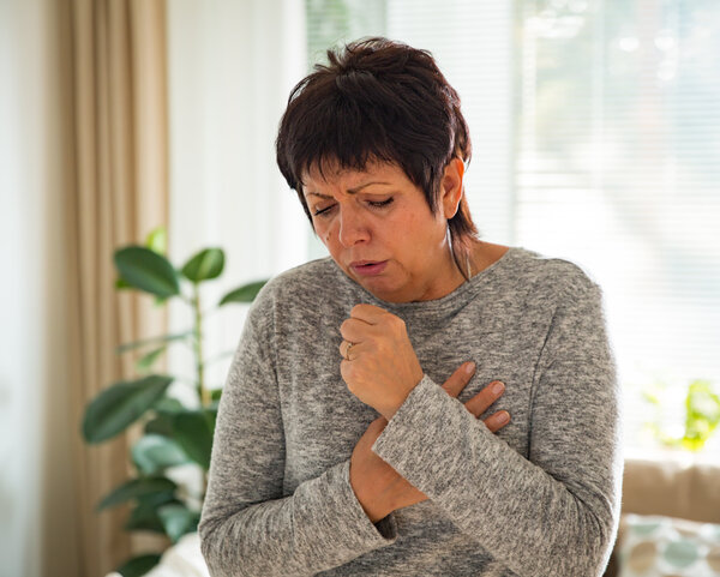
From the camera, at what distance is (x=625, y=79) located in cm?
243

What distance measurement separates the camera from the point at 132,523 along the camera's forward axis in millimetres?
2357

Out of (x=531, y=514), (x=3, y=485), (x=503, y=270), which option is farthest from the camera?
(x=3, y=485)

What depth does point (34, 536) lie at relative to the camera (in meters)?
2.47

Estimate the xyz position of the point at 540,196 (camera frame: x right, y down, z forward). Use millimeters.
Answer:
(596, -305, 2555)

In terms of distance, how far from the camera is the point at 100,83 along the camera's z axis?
8.64 ft

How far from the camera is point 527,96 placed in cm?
253

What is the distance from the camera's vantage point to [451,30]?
2549mm

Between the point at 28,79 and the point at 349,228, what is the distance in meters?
1.88

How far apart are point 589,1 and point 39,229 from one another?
1895mm

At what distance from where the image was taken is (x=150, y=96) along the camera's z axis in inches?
104

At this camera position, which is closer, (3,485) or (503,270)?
(503,270)

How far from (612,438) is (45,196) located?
212 cm

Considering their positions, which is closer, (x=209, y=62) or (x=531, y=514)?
(x=531, y=514)

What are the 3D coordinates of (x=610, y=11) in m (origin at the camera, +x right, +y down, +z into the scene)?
(0.78, -0.87, 2.42)

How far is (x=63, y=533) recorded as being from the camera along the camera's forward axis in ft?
8.73

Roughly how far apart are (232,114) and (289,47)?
11.7 inches

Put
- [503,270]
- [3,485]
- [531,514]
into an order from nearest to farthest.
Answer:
1. [531,514]
2. [503,270]
3. [3,485]

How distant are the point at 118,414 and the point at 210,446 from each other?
1.02 feet

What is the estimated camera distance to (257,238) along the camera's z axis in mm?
2650

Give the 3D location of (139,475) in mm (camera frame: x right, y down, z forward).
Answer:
(-730, 621, 2568)

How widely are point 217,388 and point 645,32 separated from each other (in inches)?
68.9

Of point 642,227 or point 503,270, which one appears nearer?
point 503,270
